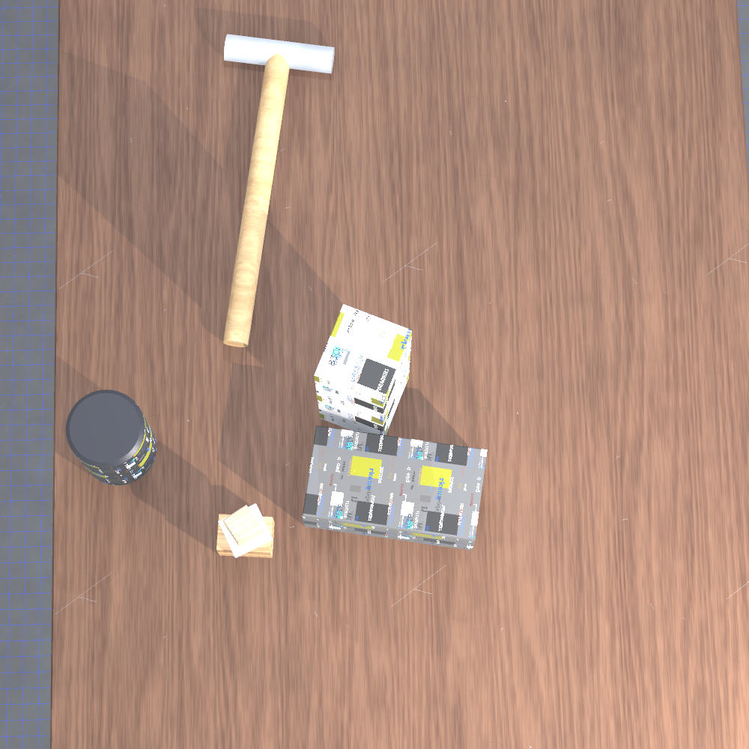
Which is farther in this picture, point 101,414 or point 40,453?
point 40,453

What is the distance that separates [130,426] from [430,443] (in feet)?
0.927

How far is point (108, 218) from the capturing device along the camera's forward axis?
2.055m

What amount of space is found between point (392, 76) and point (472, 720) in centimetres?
65.5

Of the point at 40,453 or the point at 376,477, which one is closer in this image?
the point at 376,477

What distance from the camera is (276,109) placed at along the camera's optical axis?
2055 millimetres

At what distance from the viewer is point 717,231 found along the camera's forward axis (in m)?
2.051

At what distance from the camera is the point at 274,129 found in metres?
2.051

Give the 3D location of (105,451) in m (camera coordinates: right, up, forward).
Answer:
(-0.250, -0.071, 1.892)

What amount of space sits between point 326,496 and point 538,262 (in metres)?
0.332

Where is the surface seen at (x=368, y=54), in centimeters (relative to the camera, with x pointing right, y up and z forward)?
(-0.7, 32.9, 209.3)

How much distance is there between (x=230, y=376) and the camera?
202.0cm

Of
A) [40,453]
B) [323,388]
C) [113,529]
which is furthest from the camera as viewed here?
[40,453]

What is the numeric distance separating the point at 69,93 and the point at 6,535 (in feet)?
3.081

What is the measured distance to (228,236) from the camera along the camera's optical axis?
6.729 feet

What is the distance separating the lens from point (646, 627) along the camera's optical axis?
1965 millimetres

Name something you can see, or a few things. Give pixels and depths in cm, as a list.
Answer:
- block (243,526): 188.4 cm

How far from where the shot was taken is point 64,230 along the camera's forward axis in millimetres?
2053
